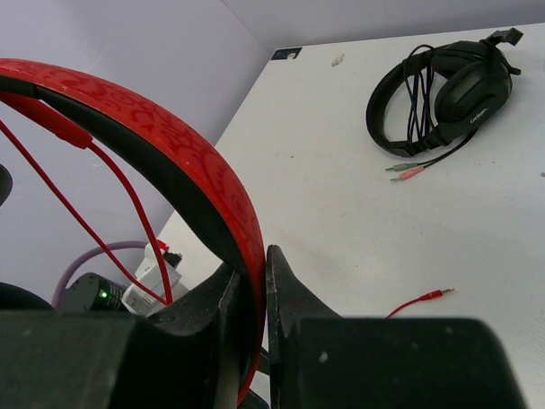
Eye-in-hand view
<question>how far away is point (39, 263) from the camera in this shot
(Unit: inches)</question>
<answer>31 inches.</answer>
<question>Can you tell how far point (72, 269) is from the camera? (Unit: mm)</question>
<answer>823 millimetres.</answer>
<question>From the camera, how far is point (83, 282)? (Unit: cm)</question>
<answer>38 centimetres.</answer>
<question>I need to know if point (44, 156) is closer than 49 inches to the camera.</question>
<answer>Yes.</answer>
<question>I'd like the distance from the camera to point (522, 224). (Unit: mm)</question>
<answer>375 millimetres.</answer>
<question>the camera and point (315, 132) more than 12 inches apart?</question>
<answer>Yes.</answer>
